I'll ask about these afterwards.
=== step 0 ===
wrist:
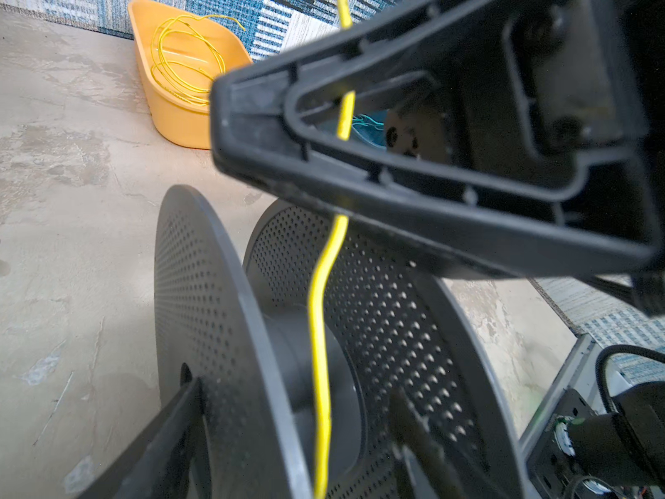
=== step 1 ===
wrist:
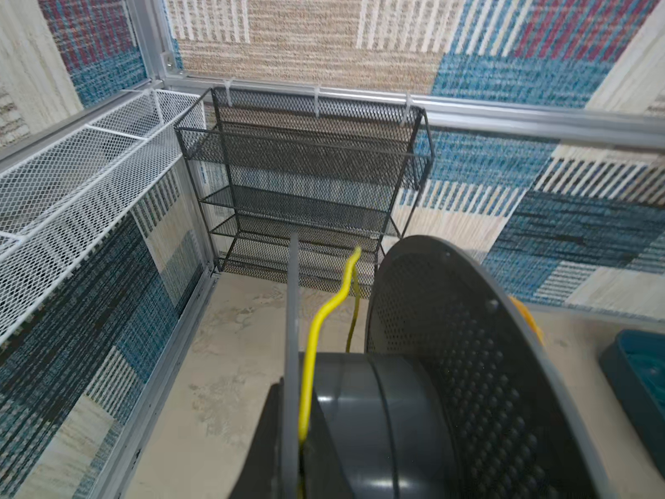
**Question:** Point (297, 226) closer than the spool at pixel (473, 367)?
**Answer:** No

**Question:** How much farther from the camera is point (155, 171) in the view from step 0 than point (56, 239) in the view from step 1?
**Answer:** 8.4 centimeters

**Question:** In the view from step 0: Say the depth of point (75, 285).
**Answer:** Around 20.0 centimeters

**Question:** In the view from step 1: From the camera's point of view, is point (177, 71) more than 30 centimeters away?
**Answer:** Yes

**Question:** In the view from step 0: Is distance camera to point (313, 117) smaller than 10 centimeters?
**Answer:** Yes

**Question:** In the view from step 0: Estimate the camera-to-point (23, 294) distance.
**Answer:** Around 18.0 centimeters

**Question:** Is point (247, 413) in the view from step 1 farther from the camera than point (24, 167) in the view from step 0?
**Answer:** Yes

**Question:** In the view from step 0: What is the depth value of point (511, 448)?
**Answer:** Around 9.4 centimeters

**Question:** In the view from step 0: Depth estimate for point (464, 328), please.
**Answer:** Around 10.3 centimeters

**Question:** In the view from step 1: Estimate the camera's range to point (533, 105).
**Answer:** Around 42.1 centimeters

